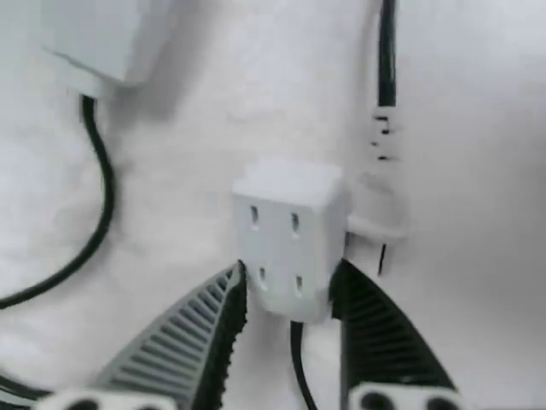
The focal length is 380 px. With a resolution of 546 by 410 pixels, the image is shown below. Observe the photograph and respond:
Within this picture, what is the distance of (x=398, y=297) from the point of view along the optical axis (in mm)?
139

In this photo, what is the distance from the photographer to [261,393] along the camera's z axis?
0.158 metres

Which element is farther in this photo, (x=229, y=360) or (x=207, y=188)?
(x=207, y=188)

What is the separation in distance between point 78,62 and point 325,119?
0.073 metres

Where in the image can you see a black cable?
(107, 185)

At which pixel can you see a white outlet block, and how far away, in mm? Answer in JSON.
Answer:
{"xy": [289, 226], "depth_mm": 111}

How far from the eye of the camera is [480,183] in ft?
0.408

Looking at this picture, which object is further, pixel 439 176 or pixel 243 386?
pixel 243 386

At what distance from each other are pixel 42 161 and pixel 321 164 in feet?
0.321

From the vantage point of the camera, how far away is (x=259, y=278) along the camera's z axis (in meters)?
0.122

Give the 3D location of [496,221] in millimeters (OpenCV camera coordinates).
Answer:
(73, 5, 128)

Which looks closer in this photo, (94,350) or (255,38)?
(255,38)

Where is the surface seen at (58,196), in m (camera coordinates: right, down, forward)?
(-0.078, -0.003, 0.140)

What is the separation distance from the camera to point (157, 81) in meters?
0.124

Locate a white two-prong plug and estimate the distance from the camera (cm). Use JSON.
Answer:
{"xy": [373, 213], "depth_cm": 12.0}

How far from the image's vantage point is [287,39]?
0.117m

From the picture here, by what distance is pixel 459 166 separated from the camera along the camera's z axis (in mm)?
124

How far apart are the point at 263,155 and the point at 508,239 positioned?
0.087 m

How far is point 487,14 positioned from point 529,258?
79 millimetres

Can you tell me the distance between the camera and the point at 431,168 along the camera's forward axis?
125 millimetres
